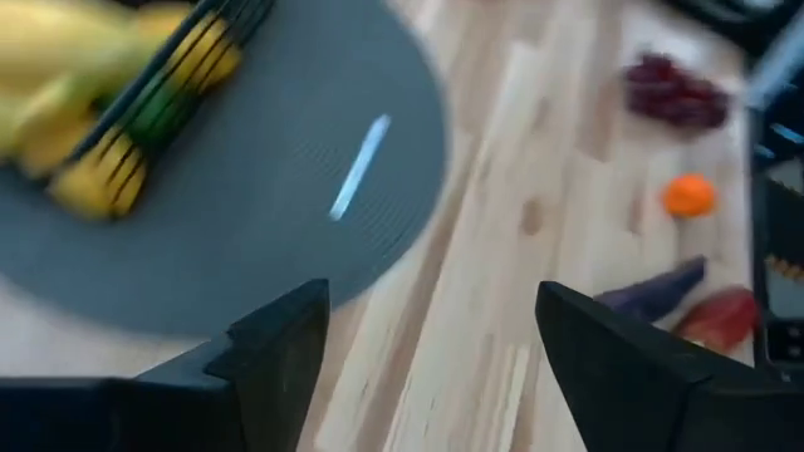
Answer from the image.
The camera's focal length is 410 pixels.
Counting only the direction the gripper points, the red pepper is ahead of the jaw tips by 200 mm.
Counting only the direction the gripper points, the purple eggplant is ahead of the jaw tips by 196 mm.
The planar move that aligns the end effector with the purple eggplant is 188 mm to the right and 113 mm down.
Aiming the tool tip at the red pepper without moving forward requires 257 mm to the right and 136 mm down.
